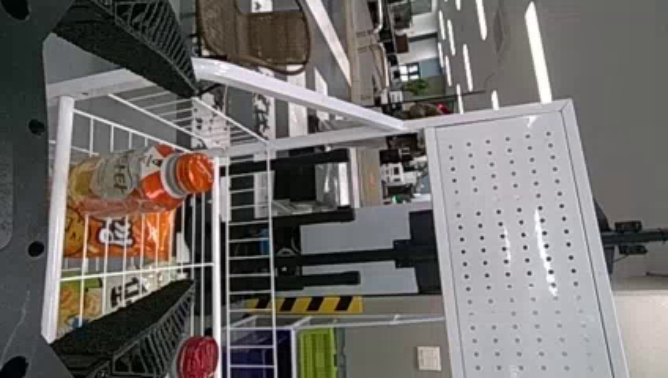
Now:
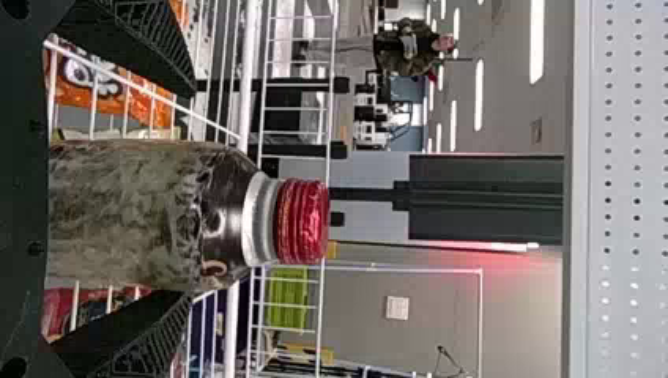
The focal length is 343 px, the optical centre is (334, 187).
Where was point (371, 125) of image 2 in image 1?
[398, 166]
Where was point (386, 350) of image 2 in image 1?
out of view
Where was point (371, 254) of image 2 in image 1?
[395, 306]
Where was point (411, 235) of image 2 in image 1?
[420, 288]
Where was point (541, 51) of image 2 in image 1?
[547, 77]
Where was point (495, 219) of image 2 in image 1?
hidden
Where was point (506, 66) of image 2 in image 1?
[518, 95]
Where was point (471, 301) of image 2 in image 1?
hidden
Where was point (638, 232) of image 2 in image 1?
[492, 312]
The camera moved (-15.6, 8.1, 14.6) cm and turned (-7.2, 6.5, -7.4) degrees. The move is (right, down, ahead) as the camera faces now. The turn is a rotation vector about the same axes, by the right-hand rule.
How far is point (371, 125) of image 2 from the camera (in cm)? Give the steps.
Same point in image 1: (398, 166)
Lens distortion: small
With the camera's turn undone = (398, 166) rotated by (7.2, -6.5, 7.4) degrees = (364, 129)
Parallax in x = 364 − 371 = -7 px, too small to triangulate
Depth ≈ 848.6 cm
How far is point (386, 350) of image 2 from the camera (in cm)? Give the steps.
Same point in image 1: out of view, so can't triangulate
Depth ≈ 189.1 cm
